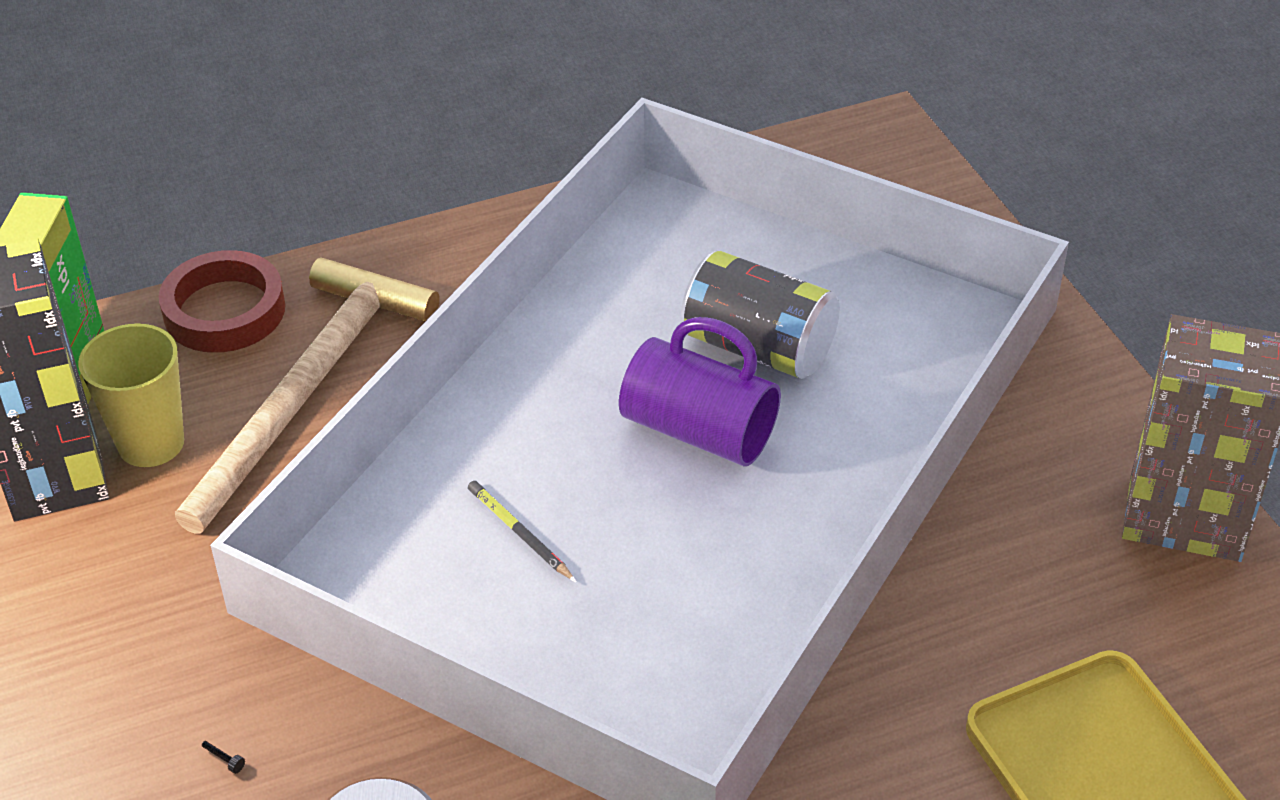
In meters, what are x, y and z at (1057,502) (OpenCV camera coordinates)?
(0.317, 0.078, 1.476)

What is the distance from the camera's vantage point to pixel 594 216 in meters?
1.707

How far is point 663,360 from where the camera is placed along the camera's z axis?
58.58 inches

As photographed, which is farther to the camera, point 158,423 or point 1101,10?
point 1101,10

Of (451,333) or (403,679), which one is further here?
(451,333)

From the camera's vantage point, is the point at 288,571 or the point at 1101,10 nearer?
the point at 288,571

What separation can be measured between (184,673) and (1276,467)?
58.72 inches

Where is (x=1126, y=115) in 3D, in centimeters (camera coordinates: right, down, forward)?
(72.0, -42.1, 287.8)

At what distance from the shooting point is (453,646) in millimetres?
1380

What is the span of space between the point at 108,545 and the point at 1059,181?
67.02 inches

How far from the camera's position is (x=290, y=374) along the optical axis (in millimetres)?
1546

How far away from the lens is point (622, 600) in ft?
4.619

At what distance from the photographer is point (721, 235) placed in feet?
5.565

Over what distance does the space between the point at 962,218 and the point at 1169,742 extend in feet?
1.609

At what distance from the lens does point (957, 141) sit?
2.837m

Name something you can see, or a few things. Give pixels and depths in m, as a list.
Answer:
- box (1206, 439): 1.358 m
- mug (701, 394): 1.469 m

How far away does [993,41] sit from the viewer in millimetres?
3015

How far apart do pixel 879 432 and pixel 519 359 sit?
29.9 cm
